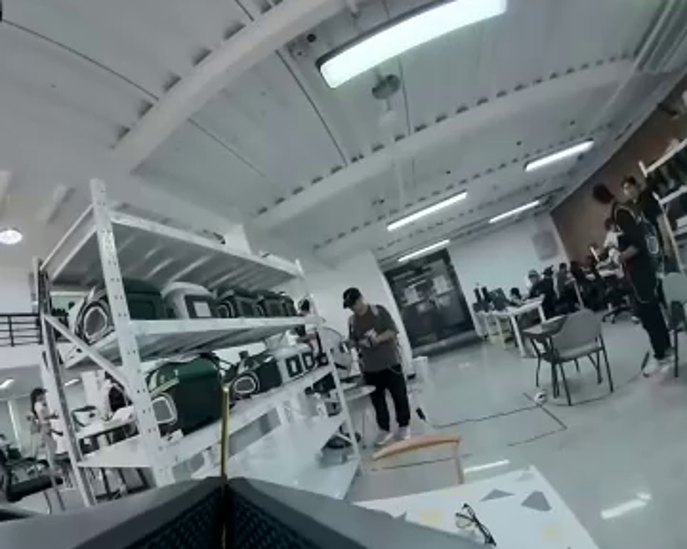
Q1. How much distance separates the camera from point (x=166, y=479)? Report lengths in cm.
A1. 55.3cm

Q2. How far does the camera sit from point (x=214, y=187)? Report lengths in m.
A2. 2.542m

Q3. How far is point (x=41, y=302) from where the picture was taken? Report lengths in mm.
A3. 783mm

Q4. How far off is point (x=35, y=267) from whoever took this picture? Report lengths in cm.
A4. 80.7cm

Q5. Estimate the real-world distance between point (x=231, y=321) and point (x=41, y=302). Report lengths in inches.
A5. 35.1in

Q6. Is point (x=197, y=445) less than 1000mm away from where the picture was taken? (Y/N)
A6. Y

